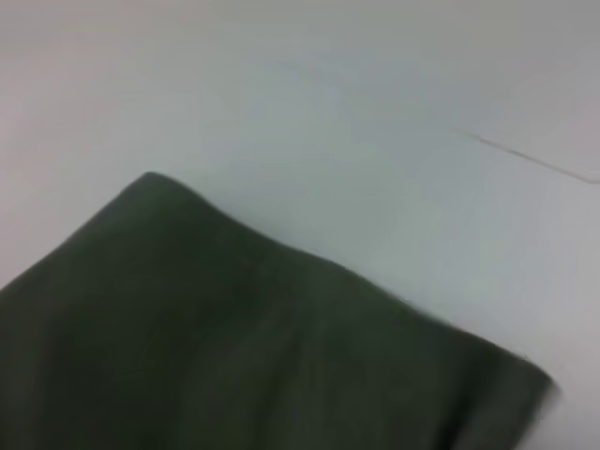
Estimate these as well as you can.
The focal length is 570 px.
Input: Identify the one closer to the camera: the surface at x=440, y=65 or the surface at x=15, y=52.
Output: The surface at x=440, y=65.
Input: Is the surface at x=159, y=95 nearer the camera than the surface at x=498, y=225, or is it the reverse?
Output: The surface at x=498, y=225.
Input: So how far away from us is the surface at x=91, y=105 in this picture? No need to be exact.
Output: 18 inches.
Input: Find the depth of the surface at x=543, y=271. No need to be exact.
Output: 12 inches.
Input: If you measured straight from the surface at x=159, y=95 to the surface at x=15, y=52 with a ruler, what would you get? No need to be exact.
Output: 7 inches.
